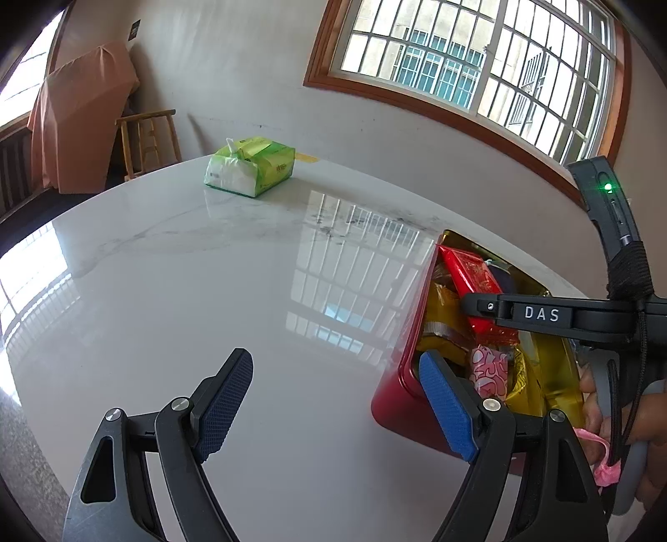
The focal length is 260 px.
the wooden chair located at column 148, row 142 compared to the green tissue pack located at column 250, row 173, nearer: the green tissue pack
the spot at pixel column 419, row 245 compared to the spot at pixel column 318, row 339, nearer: the spot at pixel column 318, row 339
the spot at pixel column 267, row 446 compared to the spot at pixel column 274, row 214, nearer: the spot at pixel column 267, row 446
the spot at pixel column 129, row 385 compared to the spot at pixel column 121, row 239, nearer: the spot at pixel column 129, row 385
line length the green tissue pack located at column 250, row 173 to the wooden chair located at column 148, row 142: 1392 mm
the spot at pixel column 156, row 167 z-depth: 1170 mm
